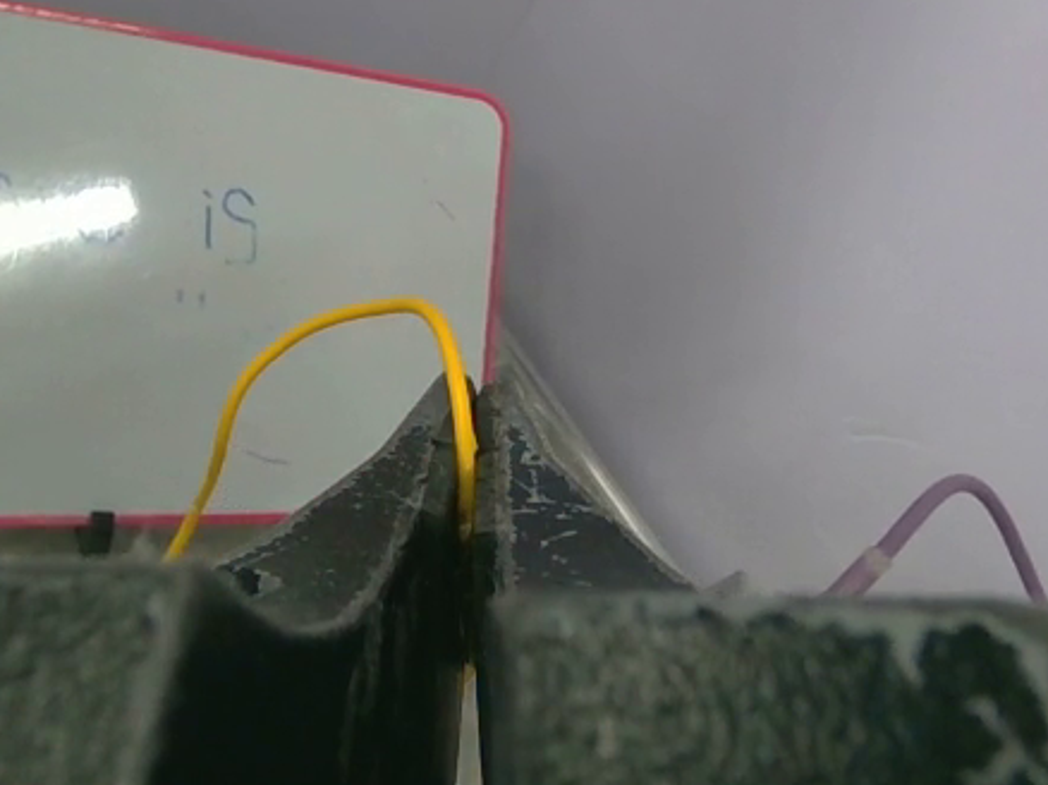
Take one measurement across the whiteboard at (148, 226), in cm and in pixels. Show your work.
Physical size ≈ 28.9 cm
Endpoints: (115, 511), (171, 36)
Size in pixels = √((171 - 115)² + (511 - 36)²) = 478 px
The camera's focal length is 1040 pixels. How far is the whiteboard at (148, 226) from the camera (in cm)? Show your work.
Depth = focal length · physical size / size in pixels = 1040 · 28.9 / 478 = 62.9 cm
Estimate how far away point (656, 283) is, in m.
0.869
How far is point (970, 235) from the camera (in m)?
0.684
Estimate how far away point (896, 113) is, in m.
0.704
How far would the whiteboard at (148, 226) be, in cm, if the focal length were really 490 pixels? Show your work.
Depth = focal length · physical size / size in pixels = 490 · 28.9 / 478 = 29.6 cm
